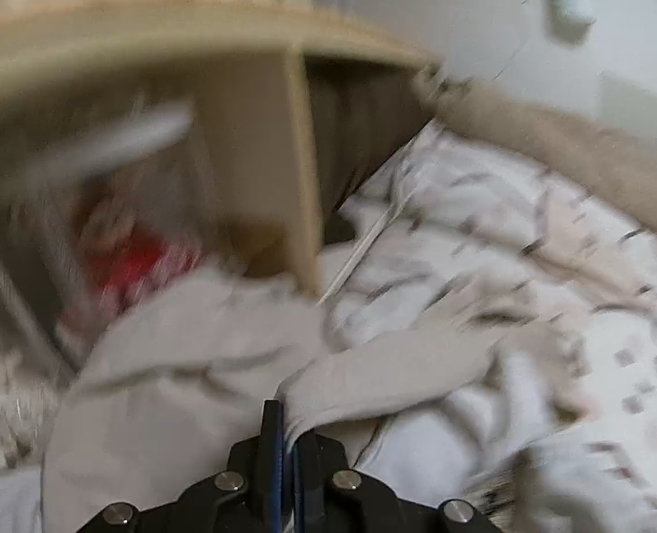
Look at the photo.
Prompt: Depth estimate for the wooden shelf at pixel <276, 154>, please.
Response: ~290 mm

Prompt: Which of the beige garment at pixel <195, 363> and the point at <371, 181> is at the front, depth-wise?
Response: The beige garment at pixel <195, 363>

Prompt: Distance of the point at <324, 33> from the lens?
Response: ~285 mm

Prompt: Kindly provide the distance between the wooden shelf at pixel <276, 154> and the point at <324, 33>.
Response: ~135 mm

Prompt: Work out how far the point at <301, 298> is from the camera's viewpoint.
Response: ~337 mm

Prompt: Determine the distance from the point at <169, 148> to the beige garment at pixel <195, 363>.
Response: ~175 mm

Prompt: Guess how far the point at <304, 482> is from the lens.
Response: ~75 mm

